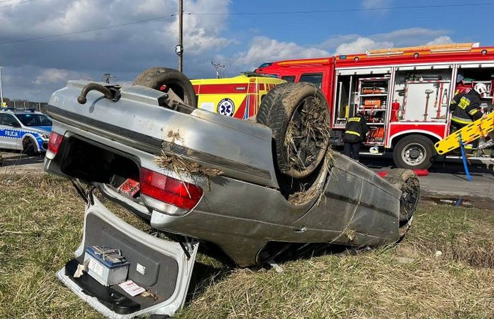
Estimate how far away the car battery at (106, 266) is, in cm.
246.5
